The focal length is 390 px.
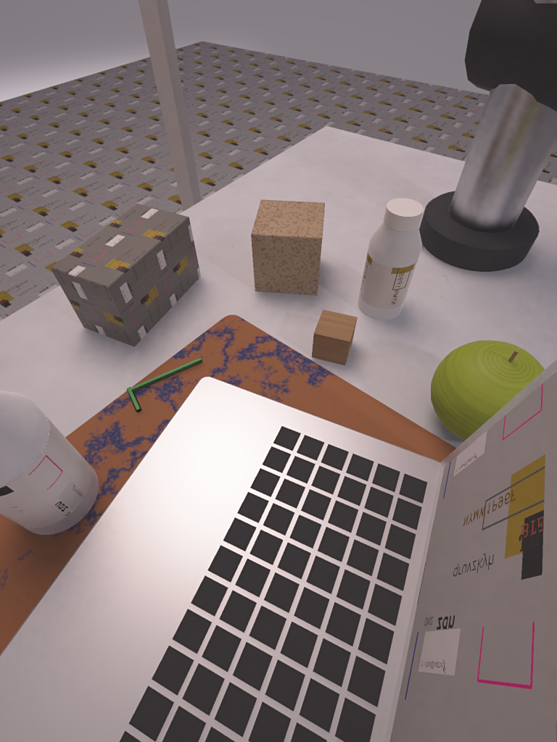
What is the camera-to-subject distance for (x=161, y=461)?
0.282m

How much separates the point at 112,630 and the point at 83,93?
189.03 inches

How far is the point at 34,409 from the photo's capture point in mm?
216

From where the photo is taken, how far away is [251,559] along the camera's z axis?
241 mm

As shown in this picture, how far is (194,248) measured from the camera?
40.5 cm

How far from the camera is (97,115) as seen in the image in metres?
3.340

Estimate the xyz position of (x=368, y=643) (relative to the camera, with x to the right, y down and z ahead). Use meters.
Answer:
(0.049, 0.150, 0.212)

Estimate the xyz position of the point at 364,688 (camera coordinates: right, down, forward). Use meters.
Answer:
(0.045, 0.164, 0.201)

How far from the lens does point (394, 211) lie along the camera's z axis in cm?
31.6

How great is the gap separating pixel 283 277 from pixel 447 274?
7.40 inches

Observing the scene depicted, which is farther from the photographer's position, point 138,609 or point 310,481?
point 310,481

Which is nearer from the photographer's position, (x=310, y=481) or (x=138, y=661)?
(x=138, y=661)

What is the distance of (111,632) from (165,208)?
2499 millimetres

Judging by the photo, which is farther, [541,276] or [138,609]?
[541,276]

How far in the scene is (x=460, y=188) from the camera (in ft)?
1.385

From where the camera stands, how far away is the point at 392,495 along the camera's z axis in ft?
0.866

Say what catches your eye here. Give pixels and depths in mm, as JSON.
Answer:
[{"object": "cube", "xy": [333, 337], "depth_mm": 332}, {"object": "box", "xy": [130, 272], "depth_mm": 332}]

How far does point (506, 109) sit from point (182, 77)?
4758mm
